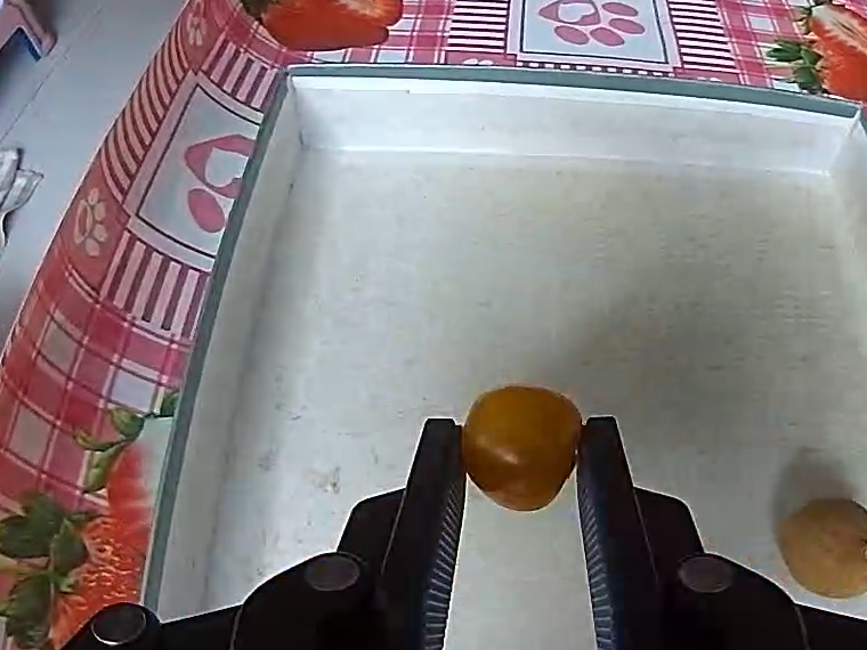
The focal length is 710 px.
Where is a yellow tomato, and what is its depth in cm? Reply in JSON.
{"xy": [521, 446], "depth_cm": 11.3}
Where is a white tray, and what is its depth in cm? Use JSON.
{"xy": [573, 130], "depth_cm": 24.4}
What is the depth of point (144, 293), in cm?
19.1
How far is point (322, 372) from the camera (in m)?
0.19
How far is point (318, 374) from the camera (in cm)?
19.3
